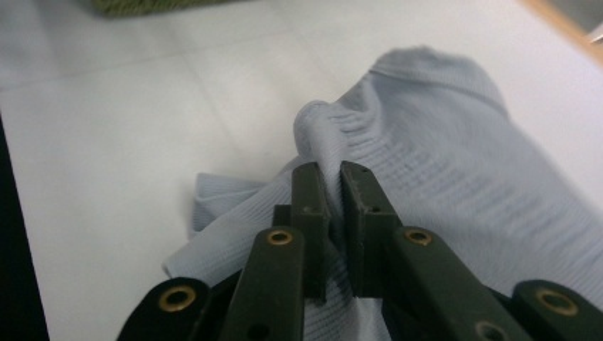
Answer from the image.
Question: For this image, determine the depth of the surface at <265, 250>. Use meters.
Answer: About 0.07 m.

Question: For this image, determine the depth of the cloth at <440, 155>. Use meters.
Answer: About 0.17 m.

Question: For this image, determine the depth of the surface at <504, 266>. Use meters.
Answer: About 0.16 m.

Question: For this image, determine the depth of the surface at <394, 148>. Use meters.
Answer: About 0.16 m.

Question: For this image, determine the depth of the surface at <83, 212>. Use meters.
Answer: About 0.15 m.

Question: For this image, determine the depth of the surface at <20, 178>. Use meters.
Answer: About 0.16 m.

